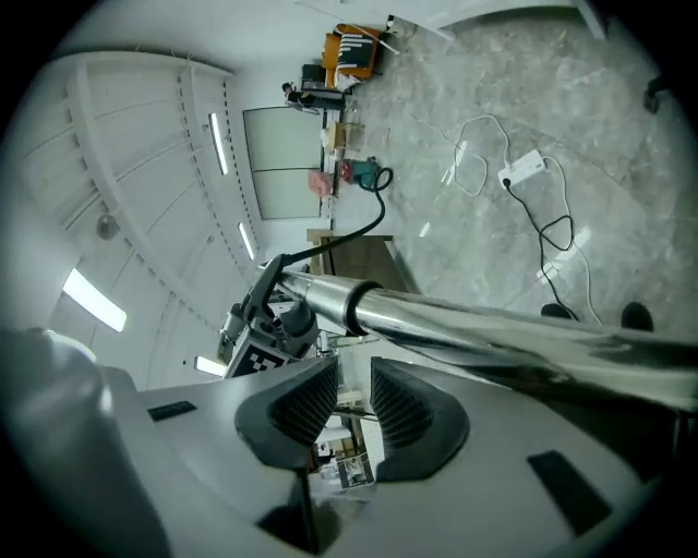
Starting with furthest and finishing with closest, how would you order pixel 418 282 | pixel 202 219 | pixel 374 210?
1. pixel 202 219
2. pixel 374 210
3. pixel 418 282

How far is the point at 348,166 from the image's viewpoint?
173.6 cm

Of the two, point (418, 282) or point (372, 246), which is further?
point (372, 246)

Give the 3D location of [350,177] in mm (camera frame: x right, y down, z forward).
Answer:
(-2, -1216, 1784)

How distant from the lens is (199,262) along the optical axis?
234.4 cm

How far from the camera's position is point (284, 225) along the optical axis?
5479mm

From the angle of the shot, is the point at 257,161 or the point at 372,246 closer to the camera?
the point at 372,246

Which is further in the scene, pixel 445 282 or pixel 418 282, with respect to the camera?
pixel 418 282

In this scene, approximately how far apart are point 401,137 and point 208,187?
11.219 feet

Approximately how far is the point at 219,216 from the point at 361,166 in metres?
3.274

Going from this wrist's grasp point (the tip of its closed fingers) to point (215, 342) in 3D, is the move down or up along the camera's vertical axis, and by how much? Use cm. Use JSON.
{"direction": "down", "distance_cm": 117.5}

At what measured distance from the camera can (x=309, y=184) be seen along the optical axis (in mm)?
4443

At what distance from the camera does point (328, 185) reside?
4285mm

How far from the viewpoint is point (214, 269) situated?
285.8 centimetres

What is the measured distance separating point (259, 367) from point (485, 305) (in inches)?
37.50

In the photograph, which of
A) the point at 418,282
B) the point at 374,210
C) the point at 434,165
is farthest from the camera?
the point at 374,210

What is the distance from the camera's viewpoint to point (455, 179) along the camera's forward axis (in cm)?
79.5

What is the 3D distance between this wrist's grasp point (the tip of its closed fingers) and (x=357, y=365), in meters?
3.612

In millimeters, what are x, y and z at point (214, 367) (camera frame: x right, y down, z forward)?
(-2154, 1403, 1981)

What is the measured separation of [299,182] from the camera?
454.1cm

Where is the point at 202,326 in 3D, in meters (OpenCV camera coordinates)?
(-2.584, 0.824, 2.247)

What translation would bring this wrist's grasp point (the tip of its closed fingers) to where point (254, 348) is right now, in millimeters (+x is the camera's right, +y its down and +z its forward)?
(-92, 18, 42)

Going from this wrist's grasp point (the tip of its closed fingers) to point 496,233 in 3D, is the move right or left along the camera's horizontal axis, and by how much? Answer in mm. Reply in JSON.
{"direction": "right", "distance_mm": 691}

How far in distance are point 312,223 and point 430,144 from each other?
5.258 meters

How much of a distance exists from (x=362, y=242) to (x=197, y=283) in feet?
9.570

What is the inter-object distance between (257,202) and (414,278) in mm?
5513

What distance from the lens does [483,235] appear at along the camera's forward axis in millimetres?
684
